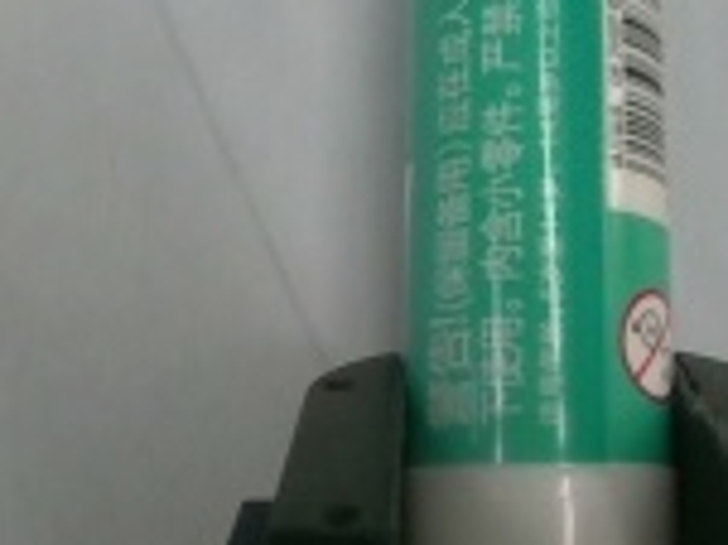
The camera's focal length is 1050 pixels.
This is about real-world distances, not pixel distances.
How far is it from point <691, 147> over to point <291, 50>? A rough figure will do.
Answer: Around 5cm.
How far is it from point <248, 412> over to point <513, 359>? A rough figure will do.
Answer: Around 5cm.
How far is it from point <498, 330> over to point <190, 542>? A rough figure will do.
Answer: Around 5cm.
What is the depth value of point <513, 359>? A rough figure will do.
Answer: Around 8cm.
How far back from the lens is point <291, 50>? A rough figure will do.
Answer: Around 12cm.
